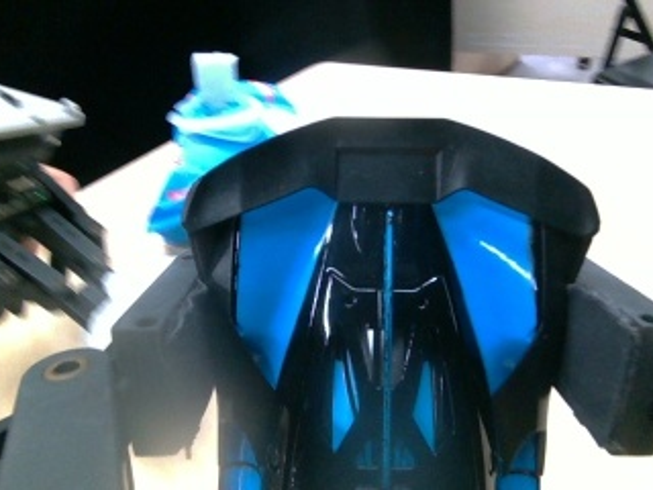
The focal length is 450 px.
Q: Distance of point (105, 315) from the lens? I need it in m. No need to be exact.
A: I'd estimate 0.23 m.
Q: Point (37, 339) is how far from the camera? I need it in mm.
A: It's about 338 mm away.
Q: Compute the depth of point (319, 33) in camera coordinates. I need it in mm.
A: Close to 916 mm.
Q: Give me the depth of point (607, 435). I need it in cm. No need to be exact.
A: Roughly 7 cm.
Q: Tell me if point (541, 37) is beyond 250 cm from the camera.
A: no
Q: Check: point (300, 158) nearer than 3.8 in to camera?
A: yes
